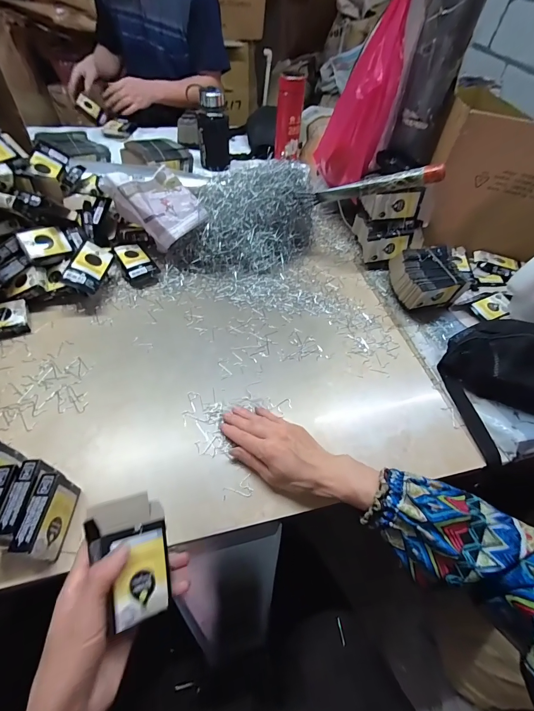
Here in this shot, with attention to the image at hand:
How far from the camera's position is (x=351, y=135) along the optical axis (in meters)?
0.62

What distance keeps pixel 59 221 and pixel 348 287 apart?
1.783ft

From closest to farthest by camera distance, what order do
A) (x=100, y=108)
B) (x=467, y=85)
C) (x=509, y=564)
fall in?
1. (x=509, y=564)
2. (x=100, y=108)
3. (x=467, y=85)

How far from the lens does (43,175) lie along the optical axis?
0.58 metres

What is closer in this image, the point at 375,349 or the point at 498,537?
the point at 498,537

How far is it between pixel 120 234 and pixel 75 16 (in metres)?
1.84

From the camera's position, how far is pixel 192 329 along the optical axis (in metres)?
0.54

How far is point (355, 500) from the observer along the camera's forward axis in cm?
34.7

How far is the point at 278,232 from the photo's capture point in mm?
630

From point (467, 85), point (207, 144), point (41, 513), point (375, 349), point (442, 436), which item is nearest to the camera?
point (41, 513)

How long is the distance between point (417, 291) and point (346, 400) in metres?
0.24

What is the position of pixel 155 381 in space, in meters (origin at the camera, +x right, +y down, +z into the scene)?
(-0.165, 0.038, 0.476)

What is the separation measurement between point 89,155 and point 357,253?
2.247 feet

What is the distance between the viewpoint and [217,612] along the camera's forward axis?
0.38 m

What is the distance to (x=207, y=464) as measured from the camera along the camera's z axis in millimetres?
407

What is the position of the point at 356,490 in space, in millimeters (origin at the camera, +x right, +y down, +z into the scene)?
(97, 146, 348)

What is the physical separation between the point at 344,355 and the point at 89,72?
1.24 m

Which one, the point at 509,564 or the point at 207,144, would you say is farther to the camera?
the point at 207,144

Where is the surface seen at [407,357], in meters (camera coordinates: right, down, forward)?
(0.234, 0.003, 0.536)

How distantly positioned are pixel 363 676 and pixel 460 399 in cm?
40.8

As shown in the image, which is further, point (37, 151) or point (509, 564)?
point (37, 151)

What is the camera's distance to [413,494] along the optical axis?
1.086 ft

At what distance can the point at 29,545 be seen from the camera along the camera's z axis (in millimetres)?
296
